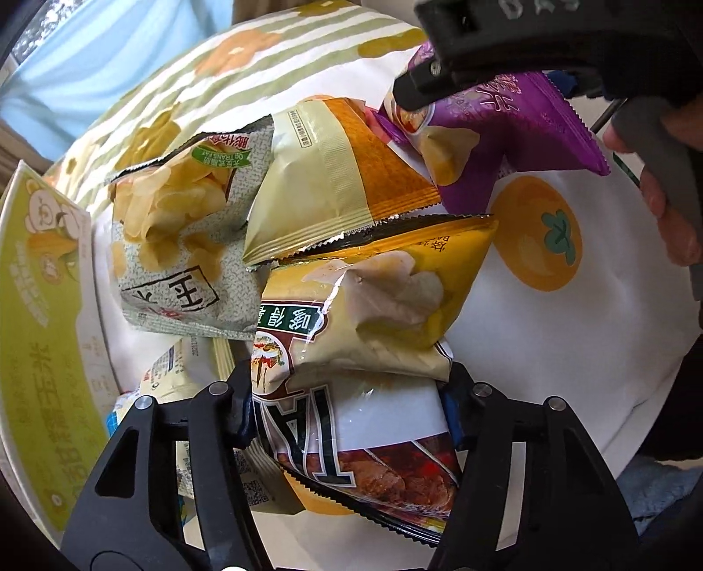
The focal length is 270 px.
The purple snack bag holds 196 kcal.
Query: Can you measure the spot at <377, 444> to the orange-and-cream bag at <333, 171> in cm? Roughly is fine. Spell it out.
Result: Ten centimetres.
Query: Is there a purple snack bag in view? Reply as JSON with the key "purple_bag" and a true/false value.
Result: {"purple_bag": true}
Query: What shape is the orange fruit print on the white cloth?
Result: It's a rounded oval.
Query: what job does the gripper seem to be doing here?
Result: picking up snack bags
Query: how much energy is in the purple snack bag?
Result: 196 kcal
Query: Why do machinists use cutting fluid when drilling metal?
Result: It cools and lubricates the cut so the drill bit lasts longer.
